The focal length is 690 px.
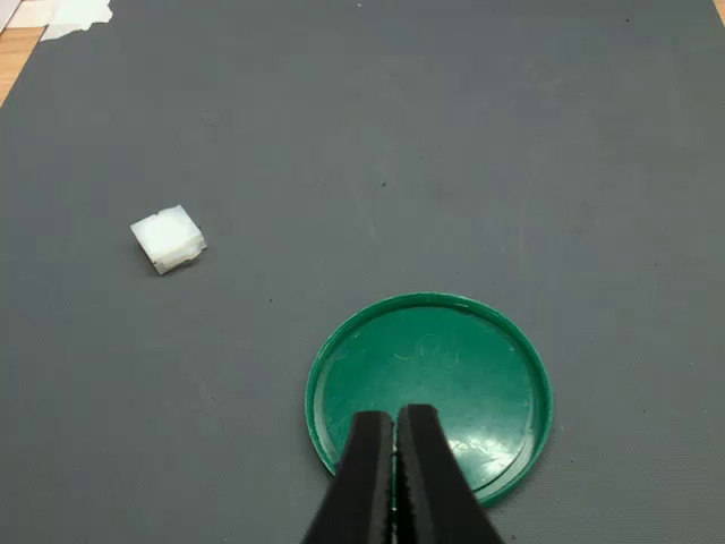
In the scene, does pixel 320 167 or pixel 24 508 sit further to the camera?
pixel 320 167

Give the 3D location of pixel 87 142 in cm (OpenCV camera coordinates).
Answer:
(-14.5, -6.8, 36.7)

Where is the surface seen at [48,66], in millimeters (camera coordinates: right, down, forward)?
(-187, -122, 413)

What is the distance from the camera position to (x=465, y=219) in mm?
302

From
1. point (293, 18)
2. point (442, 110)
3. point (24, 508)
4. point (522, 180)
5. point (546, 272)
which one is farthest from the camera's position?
point (293, 18)

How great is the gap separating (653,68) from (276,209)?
0.655 feet

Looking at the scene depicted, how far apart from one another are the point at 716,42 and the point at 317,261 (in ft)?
0.77

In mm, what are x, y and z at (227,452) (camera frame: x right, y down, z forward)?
(-49, 65, 250)

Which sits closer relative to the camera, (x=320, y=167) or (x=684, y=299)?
(x=684, y=299)

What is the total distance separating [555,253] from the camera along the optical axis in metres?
0.28

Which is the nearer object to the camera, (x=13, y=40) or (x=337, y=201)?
(x=337, y=201)

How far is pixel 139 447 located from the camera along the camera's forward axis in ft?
0.84

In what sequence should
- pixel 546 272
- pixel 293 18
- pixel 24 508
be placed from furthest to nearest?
pixel 293 18
pixel 546 272
pixel 24 508

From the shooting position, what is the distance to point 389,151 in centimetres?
33.4

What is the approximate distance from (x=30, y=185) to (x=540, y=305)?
25.8 cm

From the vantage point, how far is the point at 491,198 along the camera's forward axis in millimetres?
307

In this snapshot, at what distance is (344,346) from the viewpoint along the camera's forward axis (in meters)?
0.27

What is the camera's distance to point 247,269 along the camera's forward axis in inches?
11.83

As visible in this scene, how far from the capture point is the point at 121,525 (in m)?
0.24

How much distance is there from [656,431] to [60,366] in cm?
22.7

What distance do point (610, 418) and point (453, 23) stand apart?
0.806 ft

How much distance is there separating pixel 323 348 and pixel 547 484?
9.3 centimetres

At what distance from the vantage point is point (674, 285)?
0.27 meters
